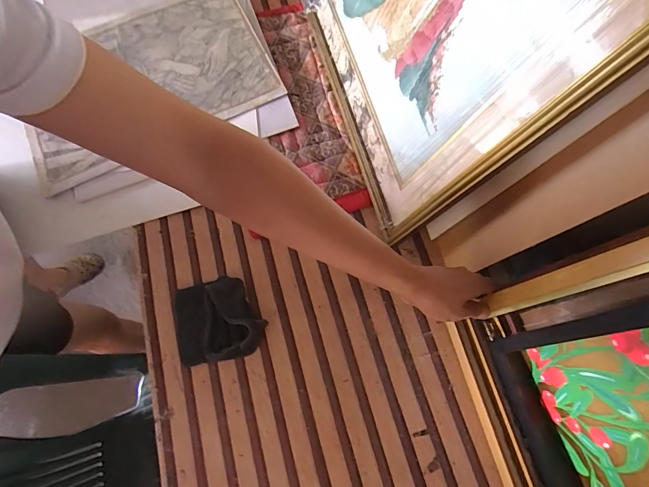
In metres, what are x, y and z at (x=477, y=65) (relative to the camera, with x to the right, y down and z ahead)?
(0.177, -0.205, 0.398)

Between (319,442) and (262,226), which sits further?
(319,442)

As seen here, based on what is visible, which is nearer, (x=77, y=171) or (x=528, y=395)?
(x=528, y=395)

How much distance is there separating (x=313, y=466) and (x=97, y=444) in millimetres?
513

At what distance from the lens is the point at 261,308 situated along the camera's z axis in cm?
54.1

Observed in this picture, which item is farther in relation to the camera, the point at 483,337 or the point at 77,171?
the point at 77,171

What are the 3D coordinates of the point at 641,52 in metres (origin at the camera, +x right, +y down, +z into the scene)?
(0.236, -0.142, 0.256)

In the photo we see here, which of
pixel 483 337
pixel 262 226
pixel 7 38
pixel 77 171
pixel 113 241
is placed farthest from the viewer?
pixel 113 241

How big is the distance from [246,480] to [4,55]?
51.2cm

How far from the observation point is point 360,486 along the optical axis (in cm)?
45.7

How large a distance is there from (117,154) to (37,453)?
0.621 meters

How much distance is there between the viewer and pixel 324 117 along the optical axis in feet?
2.127

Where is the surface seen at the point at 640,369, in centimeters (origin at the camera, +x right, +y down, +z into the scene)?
(30.8, 12.2, 32.7)

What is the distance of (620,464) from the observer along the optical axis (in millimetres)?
358

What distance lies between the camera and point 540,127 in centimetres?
32.9

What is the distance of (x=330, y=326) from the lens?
0.528 meters

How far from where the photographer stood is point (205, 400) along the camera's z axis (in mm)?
501

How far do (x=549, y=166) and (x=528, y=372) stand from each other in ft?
0.899

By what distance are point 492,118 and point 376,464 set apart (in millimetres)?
464

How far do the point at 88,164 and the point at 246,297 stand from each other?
1.303 ft

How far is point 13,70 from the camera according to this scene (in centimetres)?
20.1

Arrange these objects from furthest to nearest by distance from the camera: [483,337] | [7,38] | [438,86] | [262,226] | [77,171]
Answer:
[77,171]
[483,337]
[438,86]
[262,226]
[7,38]

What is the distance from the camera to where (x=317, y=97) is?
2.170 feet
